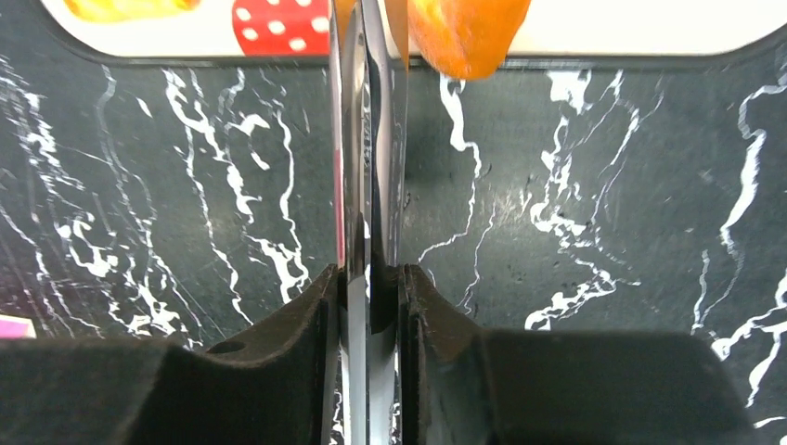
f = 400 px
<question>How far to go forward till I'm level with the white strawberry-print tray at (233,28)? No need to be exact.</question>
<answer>approximately 115 millimetres</answer>
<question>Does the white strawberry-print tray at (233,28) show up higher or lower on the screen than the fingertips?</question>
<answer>higher</answer>
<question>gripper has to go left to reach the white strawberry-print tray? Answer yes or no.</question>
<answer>yes</answer>
